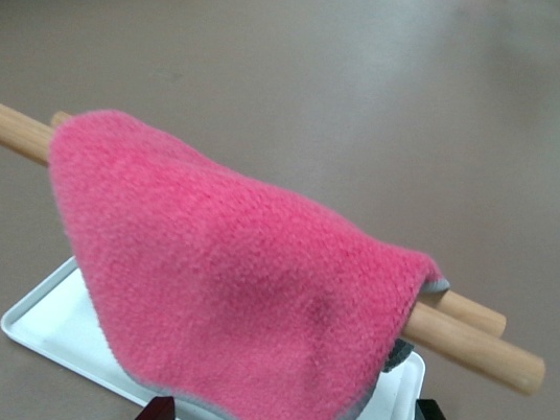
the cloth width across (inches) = 4.7
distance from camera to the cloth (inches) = 5.4
